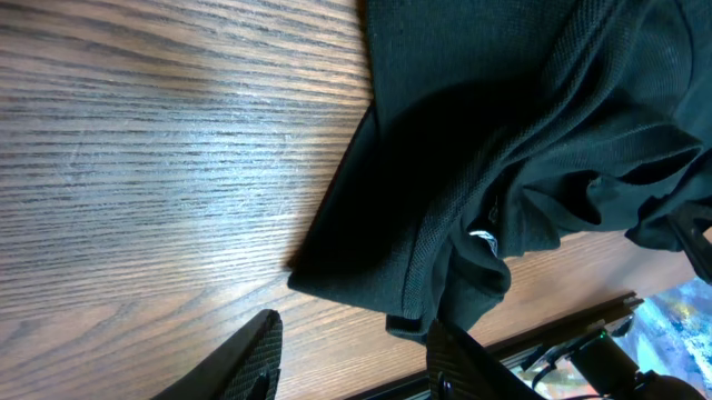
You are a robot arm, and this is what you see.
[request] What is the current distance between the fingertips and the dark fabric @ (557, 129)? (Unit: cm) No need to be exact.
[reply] 10
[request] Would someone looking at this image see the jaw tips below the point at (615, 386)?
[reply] no
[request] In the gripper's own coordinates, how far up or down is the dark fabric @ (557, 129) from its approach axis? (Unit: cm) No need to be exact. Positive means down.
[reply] -4
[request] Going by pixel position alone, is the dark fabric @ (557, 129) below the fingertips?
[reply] no
